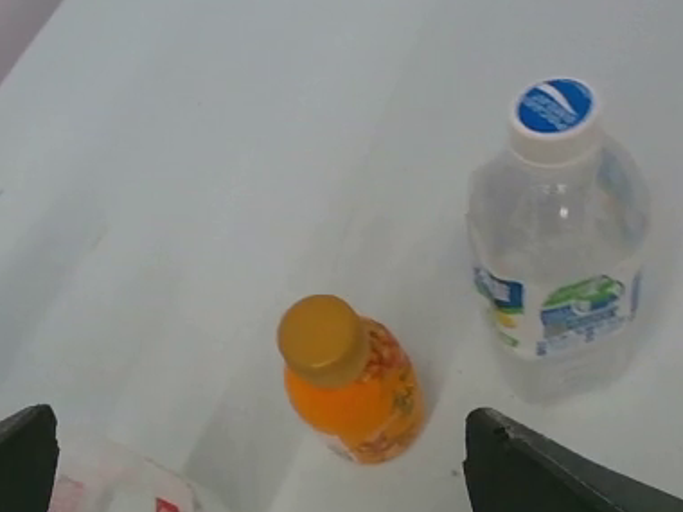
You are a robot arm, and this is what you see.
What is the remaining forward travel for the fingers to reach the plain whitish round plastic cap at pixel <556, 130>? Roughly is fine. 12 centimetres
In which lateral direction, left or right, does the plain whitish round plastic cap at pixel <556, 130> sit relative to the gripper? right
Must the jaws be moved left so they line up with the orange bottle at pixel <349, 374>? no
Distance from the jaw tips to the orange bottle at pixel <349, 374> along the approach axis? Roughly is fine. 11 centimetres
